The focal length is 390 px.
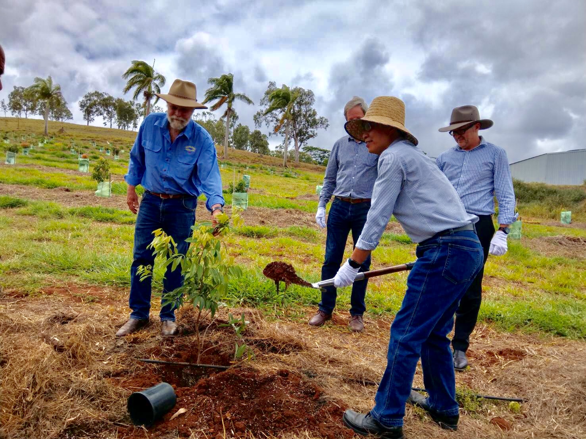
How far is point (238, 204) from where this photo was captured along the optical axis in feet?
34.8

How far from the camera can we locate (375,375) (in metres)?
2.92

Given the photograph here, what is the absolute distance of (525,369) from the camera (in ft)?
10.6

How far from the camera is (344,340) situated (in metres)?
3.66

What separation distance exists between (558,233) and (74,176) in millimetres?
16233

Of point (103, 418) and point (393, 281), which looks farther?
point (393, 281)

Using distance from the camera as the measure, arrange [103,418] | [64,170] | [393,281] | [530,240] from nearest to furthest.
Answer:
1. [103,418]
2. [393,281]
3. [530,240]
4. [64,170]

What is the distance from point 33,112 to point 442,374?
77948 millimetres

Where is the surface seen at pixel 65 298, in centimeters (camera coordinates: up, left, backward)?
(-79, 229, -392)

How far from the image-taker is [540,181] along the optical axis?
28719 millimetres

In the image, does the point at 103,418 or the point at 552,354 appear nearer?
the point at 103,418

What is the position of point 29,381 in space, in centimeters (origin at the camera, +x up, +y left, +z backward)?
(-88, 143, -210)

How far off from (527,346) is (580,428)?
1424 mm

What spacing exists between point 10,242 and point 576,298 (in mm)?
8117

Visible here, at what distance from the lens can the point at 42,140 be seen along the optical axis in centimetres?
2795

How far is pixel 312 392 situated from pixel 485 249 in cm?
194

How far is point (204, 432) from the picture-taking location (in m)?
2.03

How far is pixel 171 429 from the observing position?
6.70 feet

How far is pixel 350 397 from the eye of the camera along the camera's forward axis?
2.57 metres

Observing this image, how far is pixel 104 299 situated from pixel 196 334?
148cm

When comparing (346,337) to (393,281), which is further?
(393,281)

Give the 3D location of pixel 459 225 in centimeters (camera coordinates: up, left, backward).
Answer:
(-3, -90, -210)

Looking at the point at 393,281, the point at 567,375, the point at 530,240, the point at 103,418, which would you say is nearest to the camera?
the point at 103,418
